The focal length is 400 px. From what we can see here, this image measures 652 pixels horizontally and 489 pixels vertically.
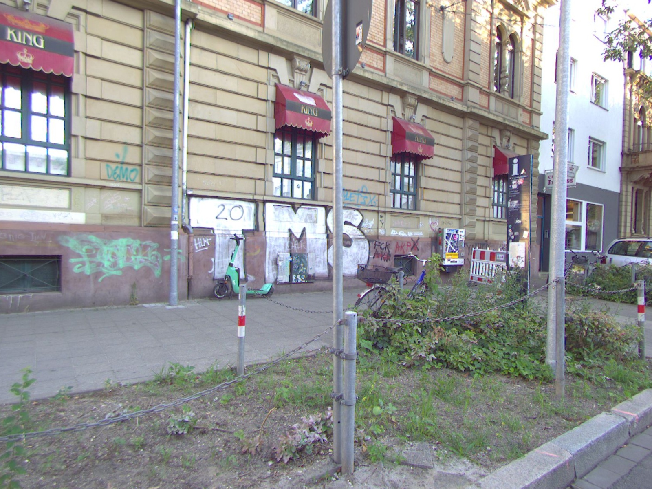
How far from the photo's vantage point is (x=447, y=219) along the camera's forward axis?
39.9 ft

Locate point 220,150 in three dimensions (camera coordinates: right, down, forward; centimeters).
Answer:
(-207, -178, 791)

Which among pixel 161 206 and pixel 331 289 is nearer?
pixel 161 206

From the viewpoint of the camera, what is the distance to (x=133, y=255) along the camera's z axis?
681 centimetres

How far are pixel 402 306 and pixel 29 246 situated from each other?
5.51 metres

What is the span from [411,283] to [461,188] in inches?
307

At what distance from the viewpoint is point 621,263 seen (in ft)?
37.1

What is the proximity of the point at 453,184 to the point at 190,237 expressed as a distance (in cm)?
819

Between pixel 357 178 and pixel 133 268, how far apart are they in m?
5.53

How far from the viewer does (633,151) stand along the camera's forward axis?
20.0m

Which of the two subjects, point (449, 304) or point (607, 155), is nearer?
point (449, 304)

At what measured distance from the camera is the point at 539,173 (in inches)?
614

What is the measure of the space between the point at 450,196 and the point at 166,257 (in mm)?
8582

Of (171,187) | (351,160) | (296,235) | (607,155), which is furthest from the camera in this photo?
(607,155)

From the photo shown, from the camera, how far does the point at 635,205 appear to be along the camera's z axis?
21887 mm

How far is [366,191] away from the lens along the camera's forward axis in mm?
10252

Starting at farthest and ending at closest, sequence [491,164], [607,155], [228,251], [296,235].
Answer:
1. [607,155]
2. [491,164]
3. [296,235]
4. [228,251]

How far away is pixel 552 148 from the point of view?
4.02 m

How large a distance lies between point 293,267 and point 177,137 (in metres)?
3.42

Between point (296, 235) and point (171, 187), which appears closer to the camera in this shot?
point (171, 187)

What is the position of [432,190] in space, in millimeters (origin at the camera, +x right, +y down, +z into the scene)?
(3129, -1517, 11727)

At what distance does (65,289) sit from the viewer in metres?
6.27

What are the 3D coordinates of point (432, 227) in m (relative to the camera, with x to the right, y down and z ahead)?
(3.11, -0.49, 11.79)
